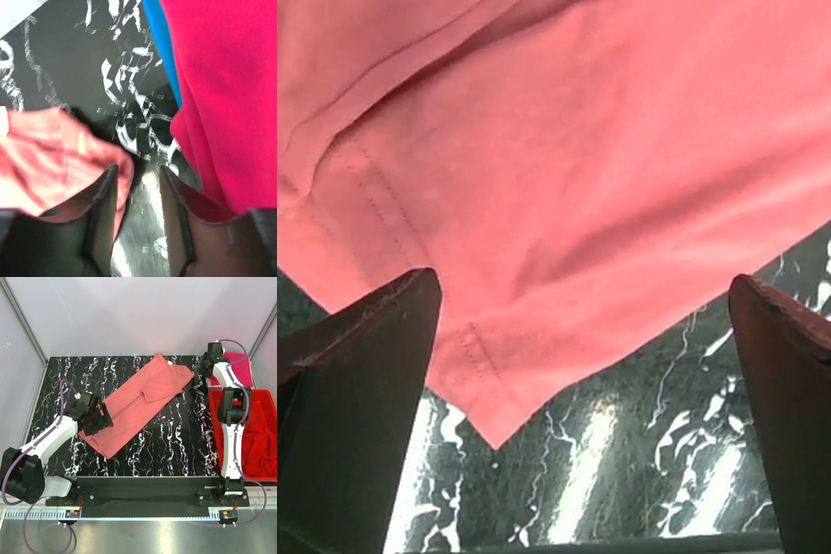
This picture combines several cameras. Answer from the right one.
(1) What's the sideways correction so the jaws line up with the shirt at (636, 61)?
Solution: 1.6 cm to the right
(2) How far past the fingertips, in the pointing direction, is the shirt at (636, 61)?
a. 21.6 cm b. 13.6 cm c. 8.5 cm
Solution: c
